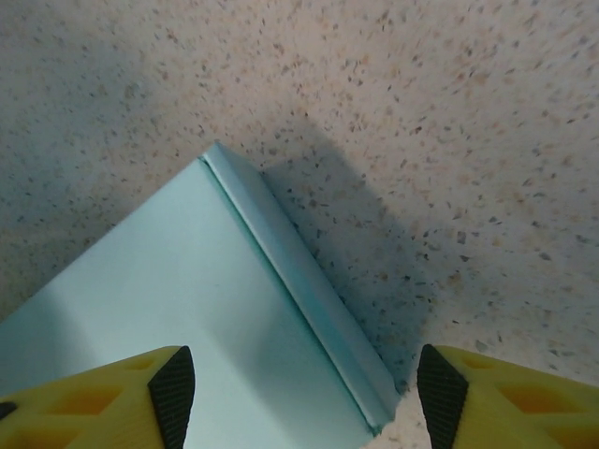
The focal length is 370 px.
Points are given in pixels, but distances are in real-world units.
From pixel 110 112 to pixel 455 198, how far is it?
16.7cm

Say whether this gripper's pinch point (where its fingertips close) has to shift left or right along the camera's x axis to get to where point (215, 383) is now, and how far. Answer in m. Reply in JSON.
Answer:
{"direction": "left", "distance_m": 0.029}

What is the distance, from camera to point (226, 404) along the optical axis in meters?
0.120

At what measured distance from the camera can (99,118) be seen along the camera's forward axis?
7.28 inches

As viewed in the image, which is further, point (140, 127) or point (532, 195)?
point (140, 127)

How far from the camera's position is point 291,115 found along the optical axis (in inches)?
6.17

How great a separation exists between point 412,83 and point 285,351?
111 millimetres

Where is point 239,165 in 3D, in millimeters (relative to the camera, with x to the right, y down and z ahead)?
(-22, -23, 132)

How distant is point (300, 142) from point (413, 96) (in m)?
0.048

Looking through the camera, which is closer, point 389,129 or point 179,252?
point 179,252

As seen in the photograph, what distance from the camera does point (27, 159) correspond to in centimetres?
19.7

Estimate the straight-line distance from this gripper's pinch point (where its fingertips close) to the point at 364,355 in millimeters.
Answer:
39

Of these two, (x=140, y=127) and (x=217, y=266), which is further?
(x=140, y=127)

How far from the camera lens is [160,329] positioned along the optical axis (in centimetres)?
12.4

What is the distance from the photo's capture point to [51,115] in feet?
0.635

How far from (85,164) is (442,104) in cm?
17.2

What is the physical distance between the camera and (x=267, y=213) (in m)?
0.126

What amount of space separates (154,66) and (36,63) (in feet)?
0.254

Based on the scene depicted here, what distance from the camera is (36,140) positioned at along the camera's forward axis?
0.196 metres

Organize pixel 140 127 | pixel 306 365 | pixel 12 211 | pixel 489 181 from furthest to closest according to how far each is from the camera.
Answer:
1. pixel 12 211
2. pixel 140 127
3. pixel 489 181
4. pixel 306 365

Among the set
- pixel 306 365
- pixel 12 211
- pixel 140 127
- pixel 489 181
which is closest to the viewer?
pixel 306 365

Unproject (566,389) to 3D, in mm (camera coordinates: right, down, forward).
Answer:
(48, 29, 66)

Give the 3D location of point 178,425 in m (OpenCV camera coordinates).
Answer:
(-0.028, 0.045, 0.083)

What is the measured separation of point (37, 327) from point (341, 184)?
0.130 m

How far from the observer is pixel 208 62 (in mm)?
169

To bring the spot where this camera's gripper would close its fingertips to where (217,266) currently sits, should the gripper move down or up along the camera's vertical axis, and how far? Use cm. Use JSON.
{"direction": "up", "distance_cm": 2.2}

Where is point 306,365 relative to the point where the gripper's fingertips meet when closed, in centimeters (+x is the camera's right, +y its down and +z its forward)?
(0.0, 0.7, 1.9)
